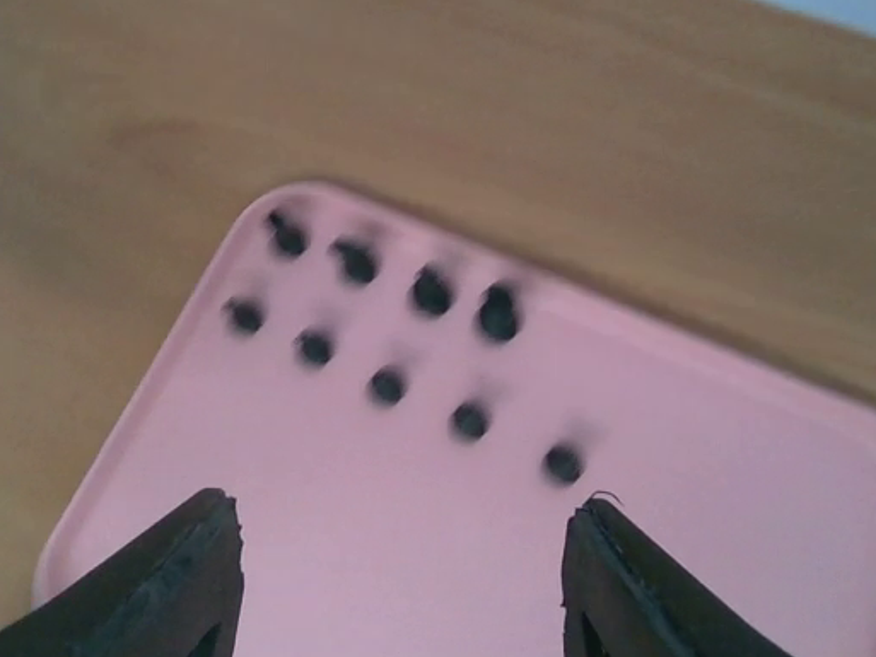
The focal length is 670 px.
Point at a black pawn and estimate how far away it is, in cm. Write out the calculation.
Position in the image: (499, 321)
Edges: (499, 284), (499, 342)
Apparent size = 342 - 284 = 58 px
Actual size ≈ 2.6 cm
Depth = focal length · actual size / apparent size = 670 · 2.6 / 58 = 30.0 cm
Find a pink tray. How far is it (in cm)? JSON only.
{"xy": [405, 543], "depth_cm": 27.0}
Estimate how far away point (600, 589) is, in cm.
7.6
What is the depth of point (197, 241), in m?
0.33
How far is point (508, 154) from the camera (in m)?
0.33
